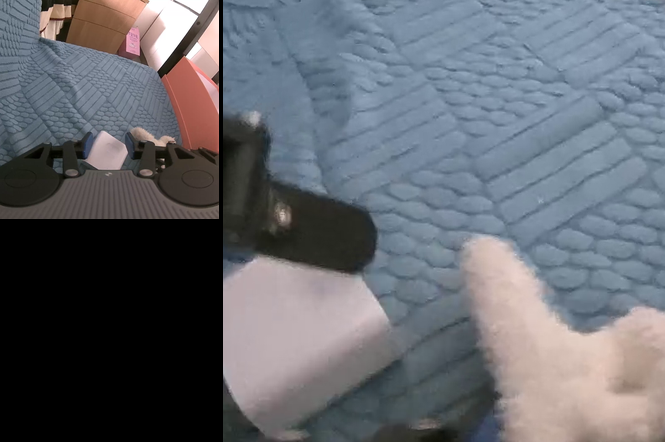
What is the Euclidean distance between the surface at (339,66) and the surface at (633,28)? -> Roughly 159 mm
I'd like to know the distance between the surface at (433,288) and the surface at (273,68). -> Roughly 188 mm
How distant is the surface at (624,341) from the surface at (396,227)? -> Roughly 120 mm
